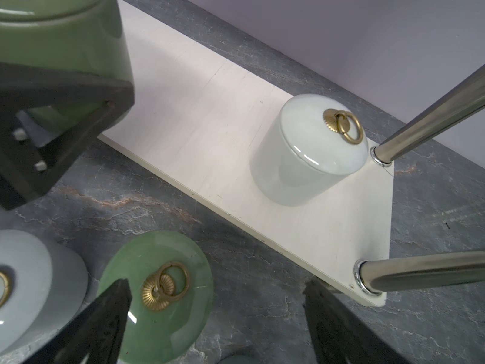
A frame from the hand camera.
Q: Forward gap along the approach axis between gripper tips and the white canister @ (x=313, y=148), in inches? Tell me briefly.
A: 3.1 inches in the pointing direction.
Q: my fingertips and the teal cylinder @ (x=161, y=334), less than 1.8 inches apart?
A: no
Q: What forward distance along the approach axis separates the fingertips from the green canister @ (x=60, y=34), in inches? Tell me briefly.
A: 2.1 inches in the pointing direction.
Q: Find the gripper displacement, left-right and up-down in the camera view, that aligns it with the green canister @ (x=60, y=34). I need it in inches. Tell me briefly.
A: Approximately 3.0 inches left and 4.0 inches up.
Q: What side-to-side motion aligns the claw with the white canister @ (x=313, y=148), in inches? Tell me briefly.
A: Roughly 2.8 inches right.
